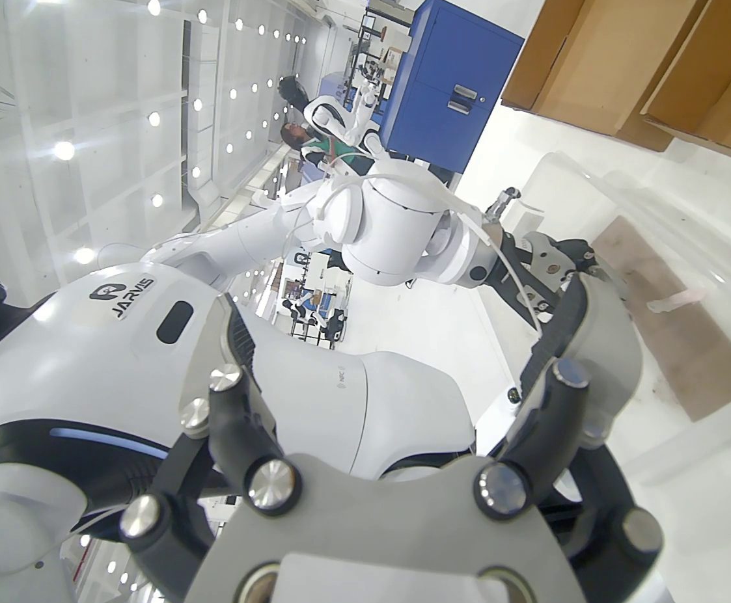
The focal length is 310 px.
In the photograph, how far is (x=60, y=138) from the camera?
2869mm

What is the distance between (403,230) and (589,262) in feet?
0.592

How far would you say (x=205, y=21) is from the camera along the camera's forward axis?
396.8 cm

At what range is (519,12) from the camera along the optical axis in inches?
77.51

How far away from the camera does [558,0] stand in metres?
0.422

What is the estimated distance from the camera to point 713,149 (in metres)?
0.236

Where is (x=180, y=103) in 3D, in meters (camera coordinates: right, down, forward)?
(-2.630, -2.819, 4.217)

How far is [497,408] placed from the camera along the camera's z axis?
1.004 meters

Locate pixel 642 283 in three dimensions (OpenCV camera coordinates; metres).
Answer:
(0.287, -0.018, 0.294)

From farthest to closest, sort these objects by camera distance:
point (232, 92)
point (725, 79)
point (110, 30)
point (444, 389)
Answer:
point (232, 92), point (110, 30), point (444, 389), point (725, 79)

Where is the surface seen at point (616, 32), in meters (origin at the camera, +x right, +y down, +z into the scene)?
(0.349, -0.372, 0.356)

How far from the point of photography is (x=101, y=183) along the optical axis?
138.39 inches

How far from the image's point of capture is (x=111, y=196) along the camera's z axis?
3.708m

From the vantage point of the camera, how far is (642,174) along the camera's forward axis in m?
0.309

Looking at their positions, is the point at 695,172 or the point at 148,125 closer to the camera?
the point at 695,172

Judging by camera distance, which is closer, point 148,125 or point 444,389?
point 444,389

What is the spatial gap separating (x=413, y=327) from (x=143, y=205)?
415.8 centimetres

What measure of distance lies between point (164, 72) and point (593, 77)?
5137 millimetres

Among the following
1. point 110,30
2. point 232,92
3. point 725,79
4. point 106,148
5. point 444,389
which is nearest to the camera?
point 725,79

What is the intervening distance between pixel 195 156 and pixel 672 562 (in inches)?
241.37

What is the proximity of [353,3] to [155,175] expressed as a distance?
4477 millimetres

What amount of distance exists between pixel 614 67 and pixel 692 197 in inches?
9.35

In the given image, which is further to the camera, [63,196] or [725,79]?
[63,196]
